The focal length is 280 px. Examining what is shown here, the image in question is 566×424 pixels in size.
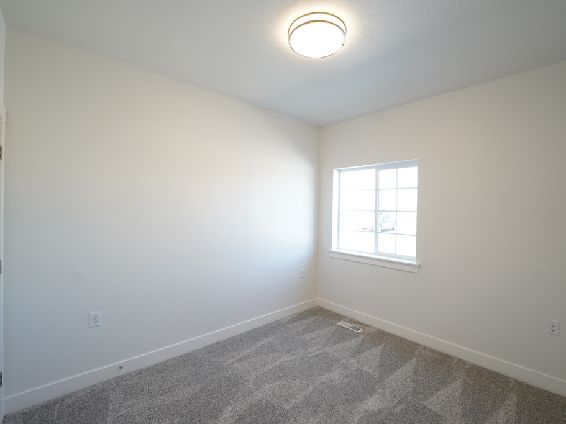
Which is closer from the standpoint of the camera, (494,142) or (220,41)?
(220,41)

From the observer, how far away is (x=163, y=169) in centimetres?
254

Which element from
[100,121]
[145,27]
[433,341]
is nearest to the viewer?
[145,27]

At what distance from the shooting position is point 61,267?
2.07 metres

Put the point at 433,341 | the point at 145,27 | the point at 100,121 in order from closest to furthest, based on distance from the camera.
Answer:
the point at 145,27
the point at 100,121
the point at 433,341

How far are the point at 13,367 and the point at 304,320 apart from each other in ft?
8.34

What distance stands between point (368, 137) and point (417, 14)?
174 centimetres

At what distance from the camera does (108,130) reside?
2250mm

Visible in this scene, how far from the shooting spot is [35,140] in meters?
1.97

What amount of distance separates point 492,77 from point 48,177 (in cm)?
356

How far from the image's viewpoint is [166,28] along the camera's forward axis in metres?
1.86

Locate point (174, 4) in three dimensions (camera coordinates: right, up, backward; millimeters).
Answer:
(-622, 1199, -1639)

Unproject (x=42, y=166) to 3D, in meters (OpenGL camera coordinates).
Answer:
(-1.66, 0.32, -2.00)

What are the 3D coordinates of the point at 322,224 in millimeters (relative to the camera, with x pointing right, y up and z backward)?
(563, -175, -3900)

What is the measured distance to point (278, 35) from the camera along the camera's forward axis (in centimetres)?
187

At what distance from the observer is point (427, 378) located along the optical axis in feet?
7.32

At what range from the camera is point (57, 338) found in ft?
6.77

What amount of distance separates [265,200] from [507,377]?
2765mm

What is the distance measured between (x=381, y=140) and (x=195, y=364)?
2969mm

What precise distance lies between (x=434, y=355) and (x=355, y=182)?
6.95ft

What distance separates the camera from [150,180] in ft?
8.11

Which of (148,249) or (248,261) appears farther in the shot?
(248,261)

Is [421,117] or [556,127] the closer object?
[556,127]
